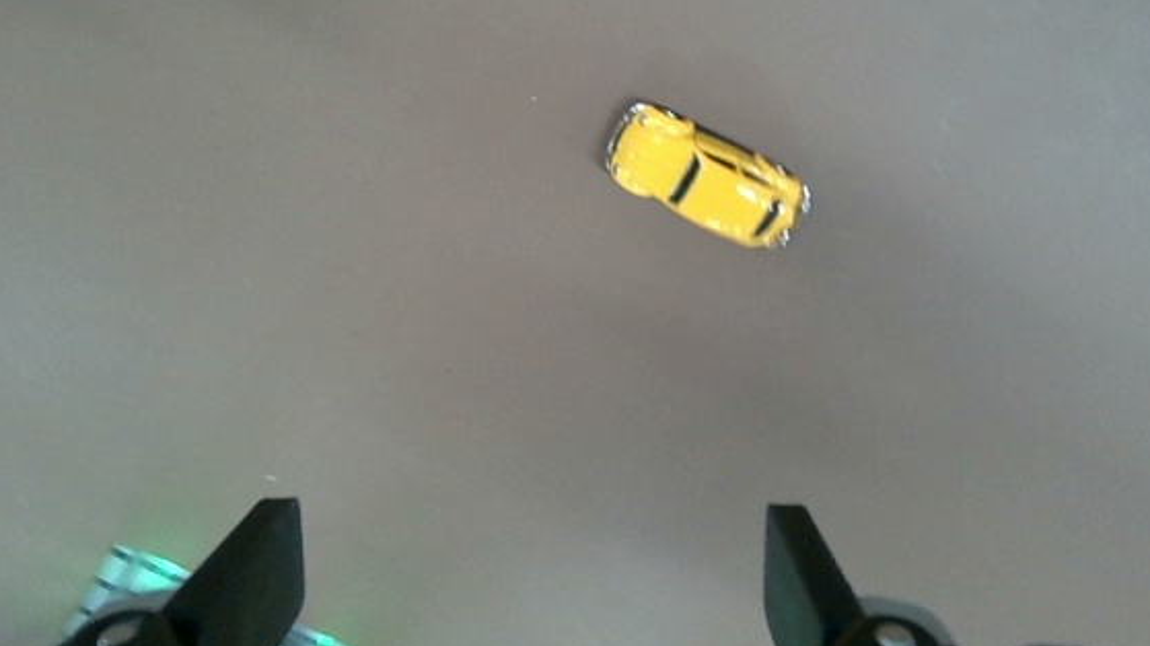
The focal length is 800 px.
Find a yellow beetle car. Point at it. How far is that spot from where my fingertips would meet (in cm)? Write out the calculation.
Where the fingertips would meet: at (541, 521), depth ≈ 16.4 cm
Yellow beetle car: at (663, 157), depth ≈ 41.4 cm
Forward = object depth - fingertip depth = 41.4 - 16.4 = 25.0 cm
Right of the fingertips ≈ 4.7 cm
Down from the fingertips ≈ -9.8 cm
Total distance = √(forward² + right² + down²) = √(25.0² + 4.7² + (-9.8)²) = 27.3 cm
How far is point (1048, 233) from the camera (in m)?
0.452
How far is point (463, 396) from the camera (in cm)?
51.6
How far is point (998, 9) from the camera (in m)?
0.403
